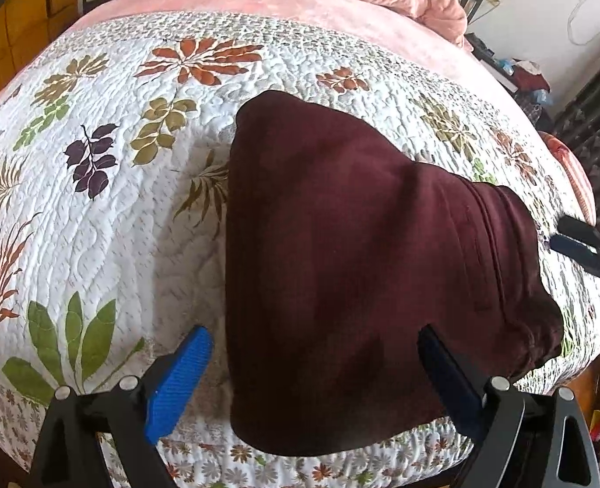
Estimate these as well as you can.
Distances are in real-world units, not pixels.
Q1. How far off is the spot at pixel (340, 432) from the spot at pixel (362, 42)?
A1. 0.594 m

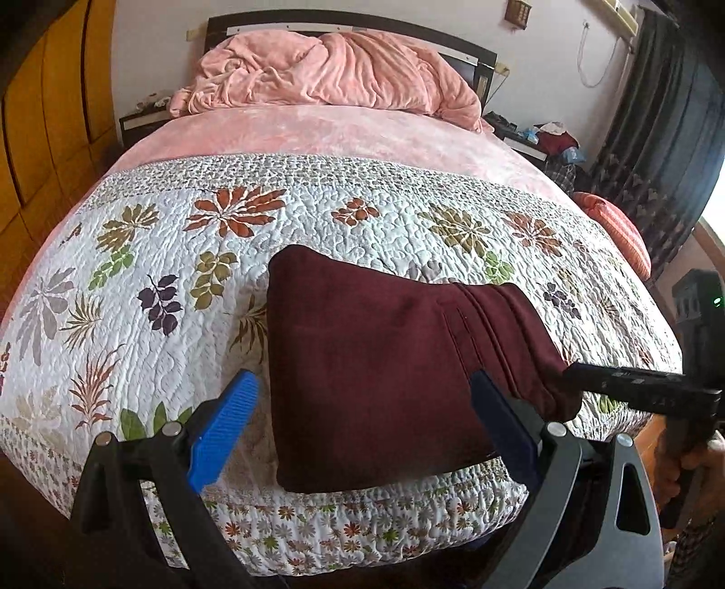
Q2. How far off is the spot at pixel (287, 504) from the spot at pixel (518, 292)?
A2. 0.335 m

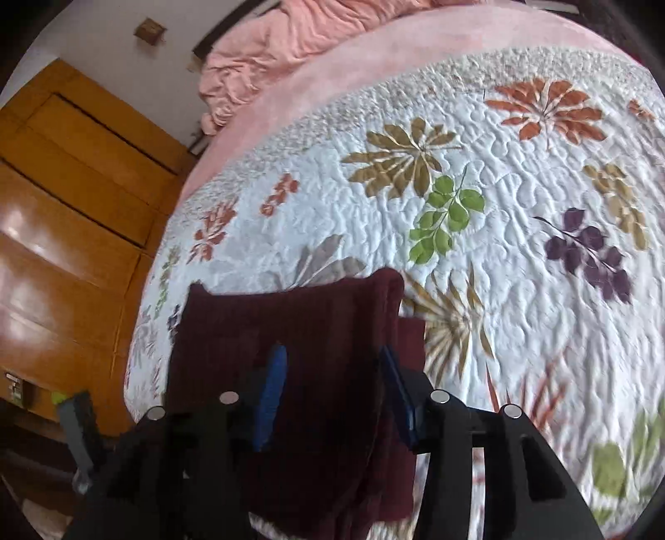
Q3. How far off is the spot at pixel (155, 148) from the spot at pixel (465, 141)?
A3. 2.453 m

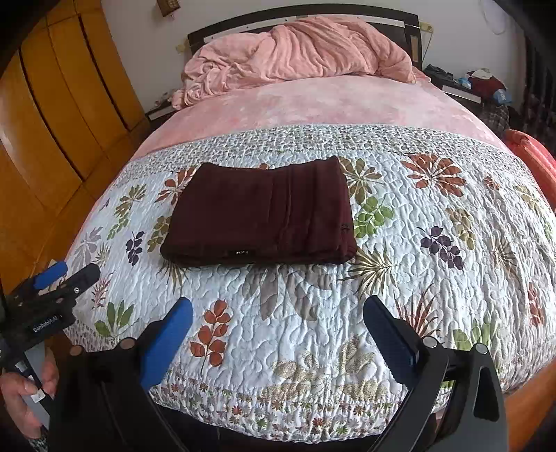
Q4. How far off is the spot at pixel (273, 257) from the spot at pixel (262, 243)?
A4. 0.024 m

